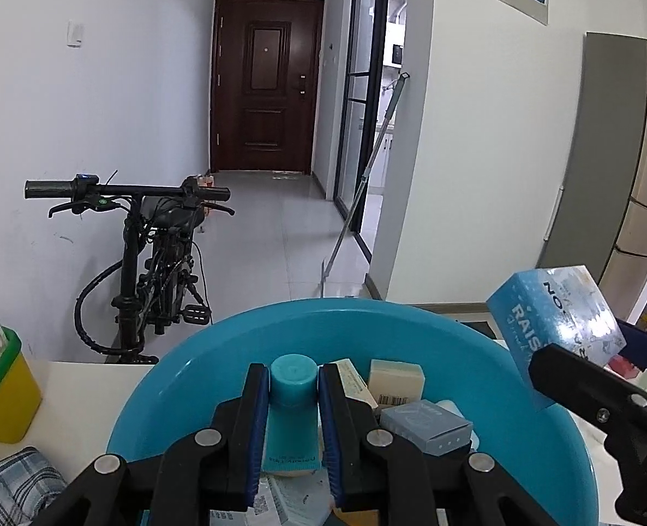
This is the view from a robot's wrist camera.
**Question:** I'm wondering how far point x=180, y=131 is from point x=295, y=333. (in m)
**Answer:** 2.5 m.

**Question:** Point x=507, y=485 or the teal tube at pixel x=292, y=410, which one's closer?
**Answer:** Point x=507, y=485.

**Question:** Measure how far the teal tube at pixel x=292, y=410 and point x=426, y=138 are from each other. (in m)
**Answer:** 1.4 m.

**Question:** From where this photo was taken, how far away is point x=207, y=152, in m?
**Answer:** 3.5 m.

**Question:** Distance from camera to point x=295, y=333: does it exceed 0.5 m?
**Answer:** No.

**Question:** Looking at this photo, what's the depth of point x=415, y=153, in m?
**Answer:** 1.3 m.

